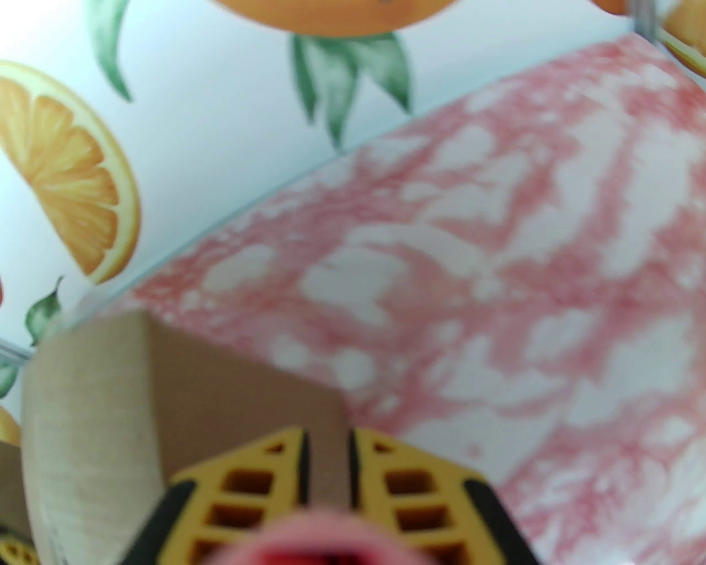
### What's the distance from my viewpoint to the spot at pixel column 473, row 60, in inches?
11.4 inches

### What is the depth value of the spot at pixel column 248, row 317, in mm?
305 millimeters

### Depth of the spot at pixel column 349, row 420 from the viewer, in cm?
22.7 centimeters

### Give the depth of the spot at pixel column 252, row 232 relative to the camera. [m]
0.347 meters

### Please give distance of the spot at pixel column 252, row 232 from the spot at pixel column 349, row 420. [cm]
20.0 centimeters

